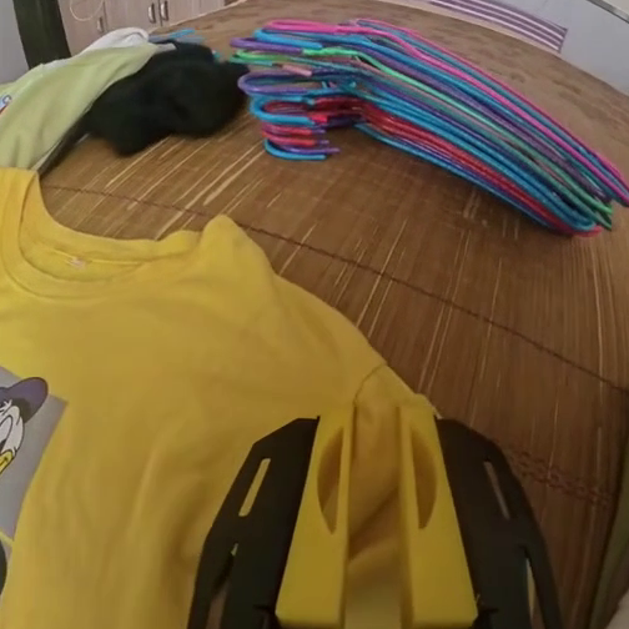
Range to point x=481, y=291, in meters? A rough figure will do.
0.26 m
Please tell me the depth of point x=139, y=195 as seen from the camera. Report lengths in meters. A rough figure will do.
0.32 m
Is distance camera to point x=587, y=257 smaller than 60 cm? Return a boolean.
true
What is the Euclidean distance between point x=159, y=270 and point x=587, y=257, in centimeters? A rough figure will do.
40 cm
